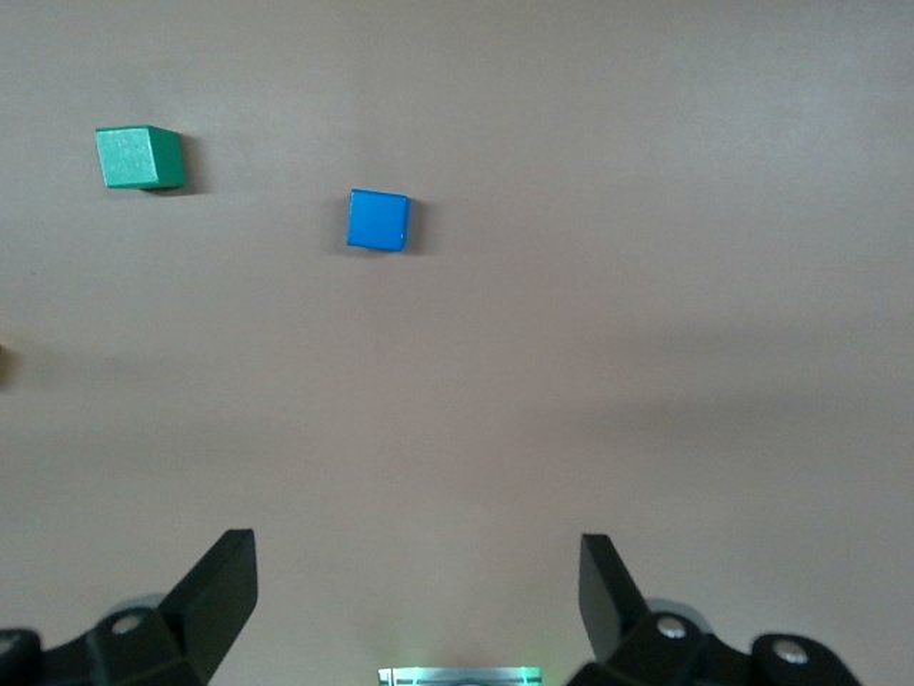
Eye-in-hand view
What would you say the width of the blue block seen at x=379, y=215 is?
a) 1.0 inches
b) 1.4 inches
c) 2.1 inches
c
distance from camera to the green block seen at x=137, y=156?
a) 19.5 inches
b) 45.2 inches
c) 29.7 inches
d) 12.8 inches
a
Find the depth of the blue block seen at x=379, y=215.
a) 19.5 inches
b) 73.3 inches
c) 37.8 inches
a
